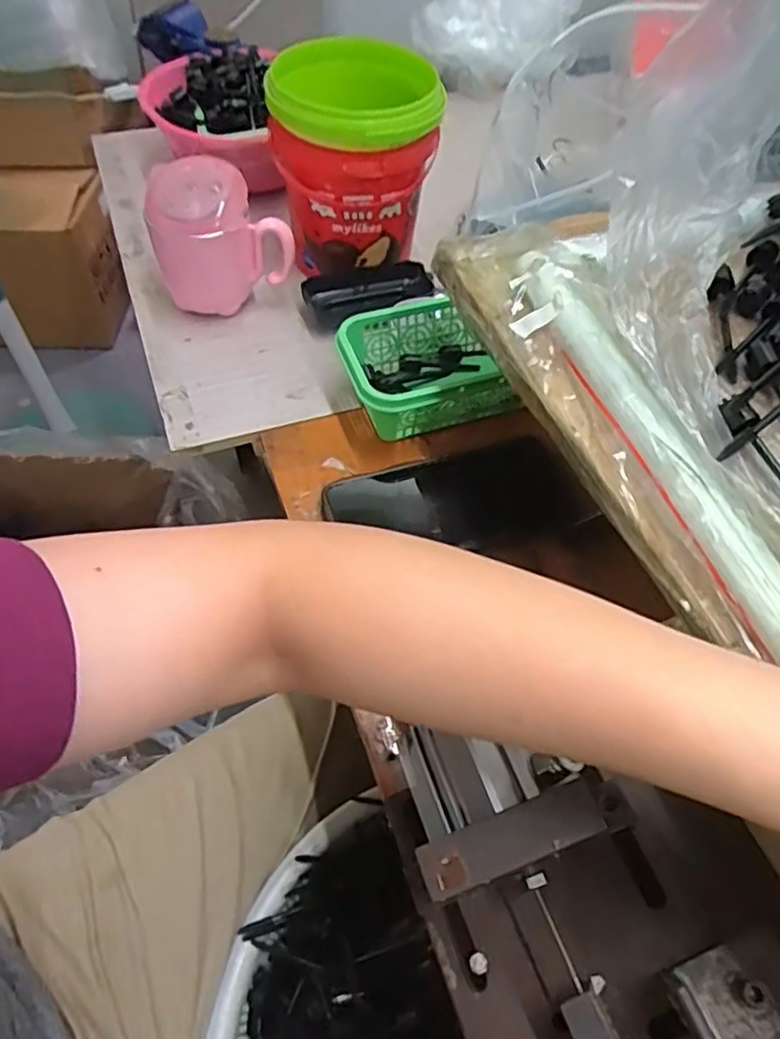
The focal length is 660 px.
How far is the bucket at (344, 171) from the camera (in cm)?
54.8
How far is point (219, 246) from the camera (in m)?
0.502
